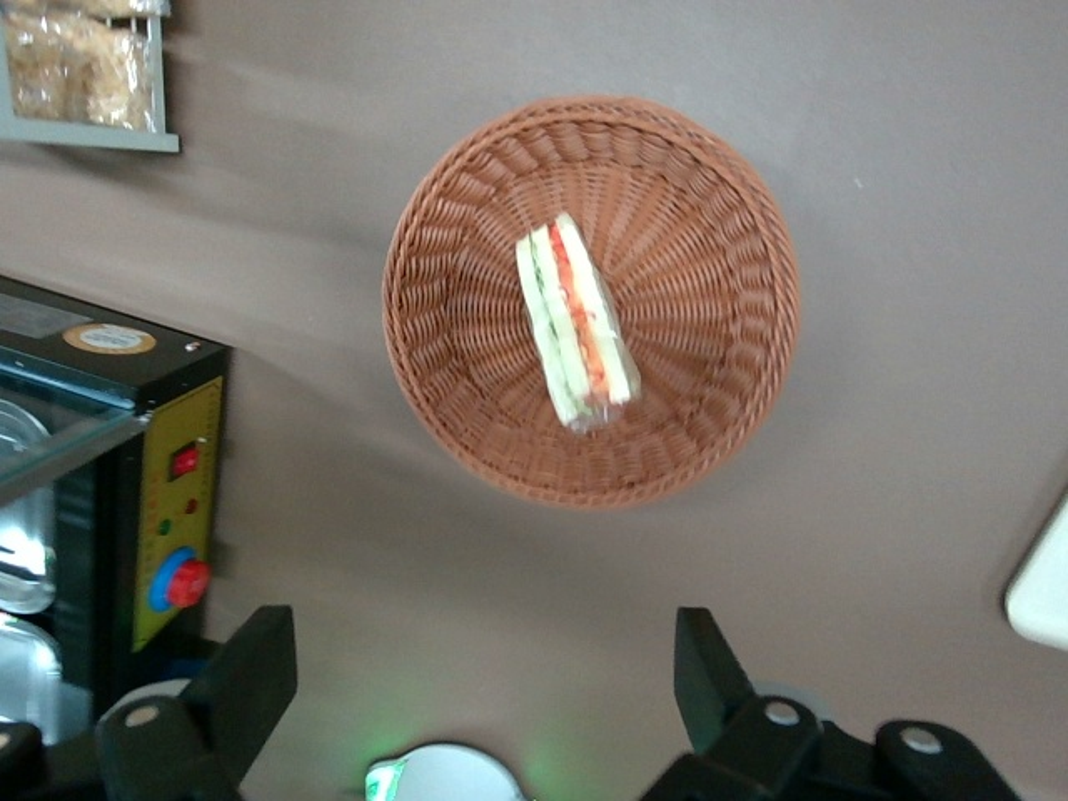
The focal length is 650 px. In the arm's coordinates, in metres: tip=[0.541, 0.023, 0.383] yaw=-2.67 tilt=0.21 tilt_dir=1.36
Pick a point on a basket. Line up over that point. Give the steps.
Basket: at (680, 224)
Spot straight below the gripper: (571, 359)
Error right in the picture ≈ 0.069 m
Error up in the picture ≈ 0.077 m
Picture right, in the arm's axes = (cos(yaw), sin(yaw)) = (cos(-2.67), sin(-2.67)) = (-0.891, -0.454)
Picture up, in the arm's axes = (-sin(yaw), cos(yaw)) = (0.454, -0.891)
Move = error right × picture right + error up × picture up = 0.069 × (-0.891, -0.454) + 0.077 × (0.454, -0.891) = (-0.027, -0.100) m
New position = tip + move = (0.541, 0.023) + (-0.027, -0.100) = (0.514, -0.077) m
Length of the move = √((-0.027)² + (-0.100)²) = 0.104 m
Lined up before the move (within 0.02 m)? 0.104 ≥ 0.02, so no
